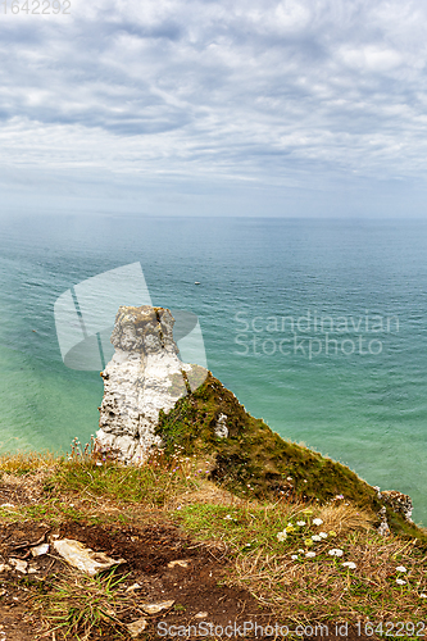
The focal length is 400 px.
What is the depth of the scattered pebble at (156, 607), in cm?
397.1
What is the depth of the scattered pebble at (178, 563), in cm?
462.5
